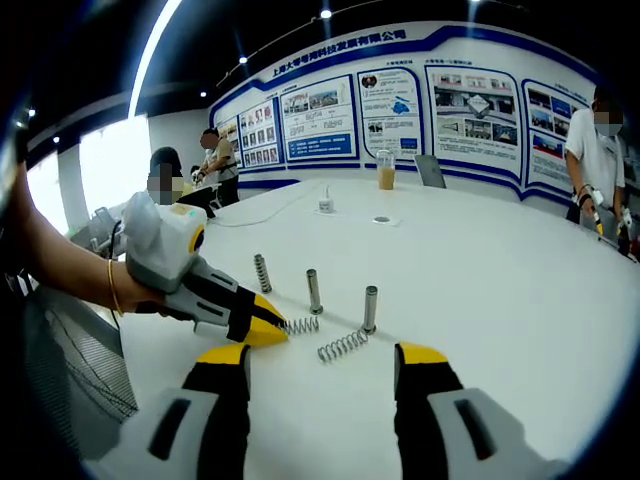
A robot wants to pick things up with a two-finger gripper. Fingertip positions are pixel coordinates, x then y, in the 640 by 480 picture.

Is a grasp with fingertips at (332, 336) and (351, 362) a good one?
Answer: Yes

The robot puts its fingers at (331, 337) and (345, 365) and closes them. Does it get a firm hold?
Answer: Yes

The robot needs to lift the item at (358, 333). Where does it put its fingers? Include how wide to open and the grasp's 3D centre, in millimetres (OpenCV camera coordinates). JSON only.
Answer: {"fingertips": [[329, 335], [356, 360]], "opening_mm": 44, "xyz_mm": [19, 101, 196]}

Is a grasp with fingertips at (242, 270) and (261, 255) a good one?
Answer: No

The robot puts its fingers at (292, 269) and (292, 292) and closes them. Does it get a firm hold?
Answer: No

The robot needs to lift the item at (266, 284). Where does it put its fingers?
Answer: [[251, 276], [274, 274]]

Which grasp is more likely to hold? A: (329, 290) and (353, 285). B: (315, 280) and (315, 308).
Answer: B

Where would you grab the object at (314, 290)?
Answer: [[300, 295], [327, 291]]

